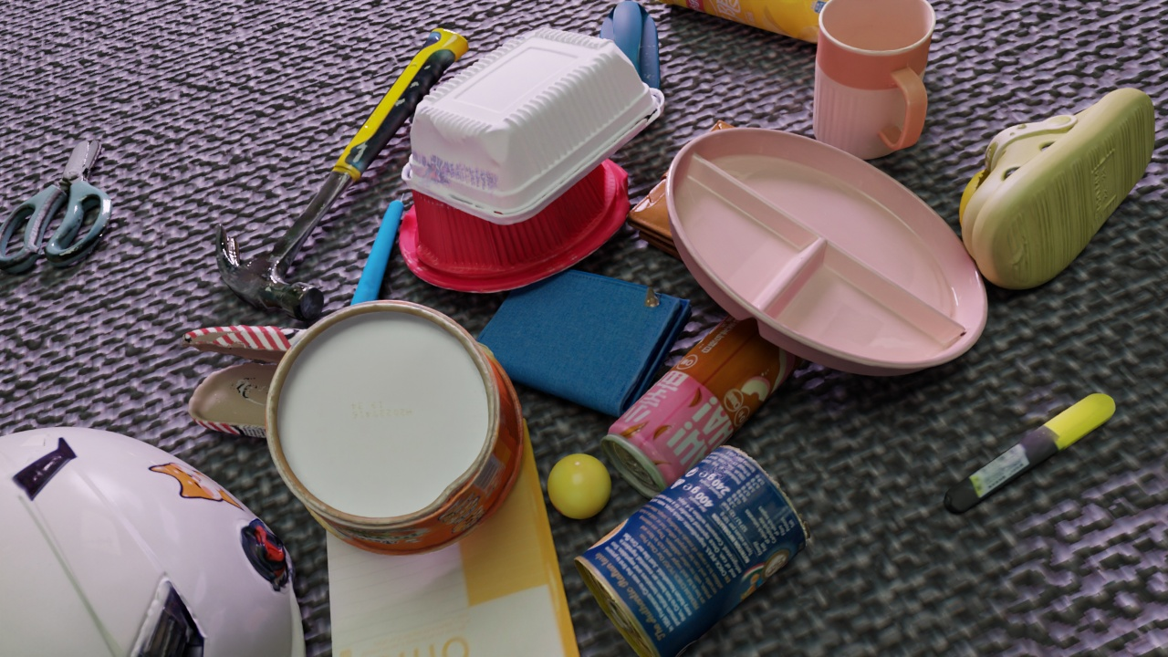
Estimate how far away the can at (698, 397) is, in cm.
53.9
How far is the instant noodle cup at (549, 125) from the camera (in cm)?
60.3
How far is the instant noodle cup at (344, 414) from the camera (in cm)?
48.4
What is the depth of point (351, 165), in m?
0.724
